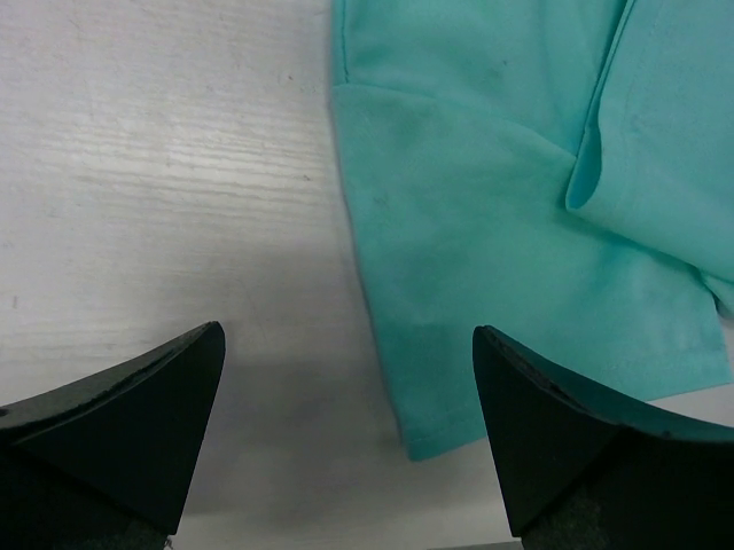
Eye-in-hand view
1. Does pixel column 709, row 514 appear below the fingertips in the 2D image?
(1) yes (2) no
1
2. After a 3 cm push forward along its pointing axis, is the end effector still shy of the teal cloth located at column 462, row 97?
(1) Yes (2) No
1
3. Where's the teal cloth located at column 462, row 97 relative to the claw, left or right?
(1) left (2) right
2
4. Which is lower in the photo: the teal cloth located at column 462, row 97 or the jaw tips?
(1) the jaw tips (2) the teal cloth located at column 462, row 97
1
